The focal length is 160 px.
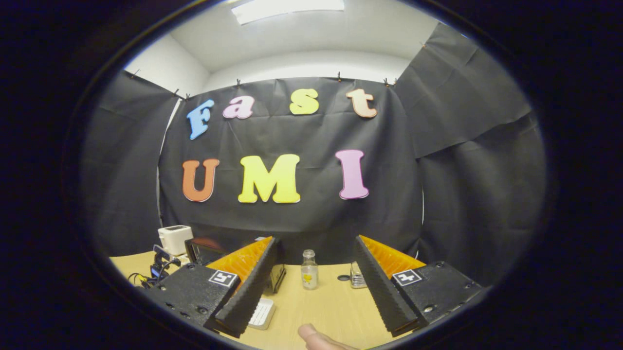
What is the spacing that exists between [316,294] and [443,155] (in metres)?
0.895

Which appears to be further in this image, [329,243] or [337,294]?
[329,243]

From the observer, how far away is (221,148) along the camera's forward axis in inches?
33.81

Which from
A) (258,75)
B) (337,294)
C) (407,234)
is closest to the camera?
(337,294)

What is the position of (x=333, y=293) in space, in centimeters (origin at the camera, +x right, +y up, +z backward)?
(7.7, -46.5, -40.4)

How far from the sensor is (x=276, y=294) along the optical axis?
1.302ft

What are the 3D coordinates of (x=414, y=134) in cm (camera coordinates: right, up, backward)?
(65.2, 31.4, -80.3)

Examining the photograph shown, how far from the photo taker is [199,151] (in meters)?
0.834

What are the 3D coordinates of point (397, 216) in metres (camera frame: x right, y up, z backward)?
(0.482, -0.242, -0.764)

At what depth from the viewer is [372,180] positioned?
2.680 feet

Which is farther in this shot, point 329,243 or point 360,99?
point 360,99

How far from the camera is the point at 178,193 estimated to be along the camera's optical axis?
2.438 feet

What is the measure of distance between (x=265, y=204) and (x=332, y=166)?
0.434 metres

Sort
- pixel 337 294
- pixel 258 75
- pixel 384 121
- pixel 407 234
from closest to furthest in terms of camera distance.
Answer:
pixel 337 294, pixel 407 234, pixel 384 121, pixel 258 75

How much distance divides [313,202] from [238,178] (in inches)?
17.93

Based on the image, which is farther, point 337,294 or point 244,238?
point 244,238

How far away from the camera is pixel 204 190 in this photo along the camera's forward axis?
797 millimetres

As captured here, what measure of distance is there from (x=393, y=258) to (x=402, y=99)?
1.212m

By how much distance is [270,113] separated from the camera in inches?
35.64

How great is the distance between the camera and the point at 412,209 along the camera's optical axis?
0.757 metres

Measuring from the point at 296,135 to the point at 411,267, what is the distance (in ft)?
2.921

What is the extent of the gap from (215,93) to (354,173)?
4.121 ft

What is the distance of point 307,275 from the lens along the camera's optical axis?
17.00 inches
